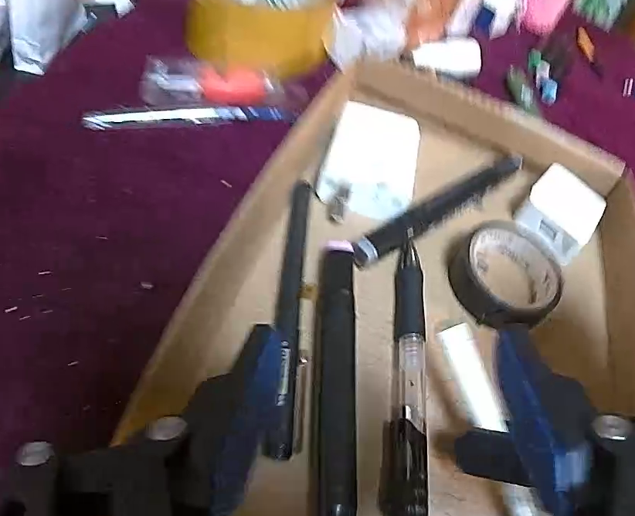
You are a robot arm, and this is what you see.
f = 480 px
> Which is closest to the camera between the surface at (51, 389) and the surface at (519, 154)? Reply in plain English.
It's the surface at (51, 389).
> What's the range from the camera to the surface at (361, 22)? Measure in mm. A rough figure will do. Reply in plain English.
Close to 318 mm.
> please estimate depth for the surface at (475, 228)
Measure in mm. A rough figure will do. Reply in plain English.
232 mm.
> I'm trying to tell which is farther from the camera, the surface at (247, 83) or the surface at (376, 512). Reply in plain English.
The surface at (247, 83).
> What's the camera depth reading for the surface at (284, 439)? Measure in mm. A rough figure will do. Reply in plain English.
166 mm.
